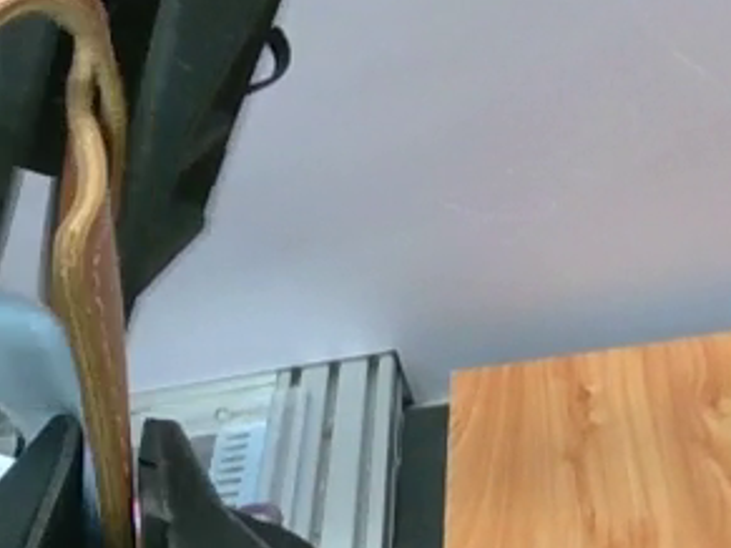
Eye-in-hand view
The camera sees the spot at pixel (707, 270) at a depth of 74.3 centimetres.
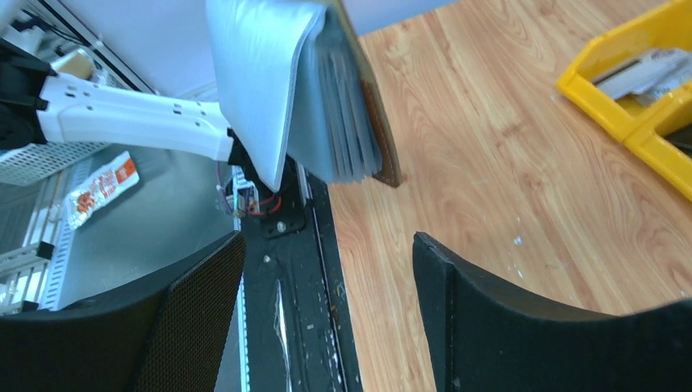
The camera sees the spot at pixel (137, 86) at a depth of 70.6 centimetres.
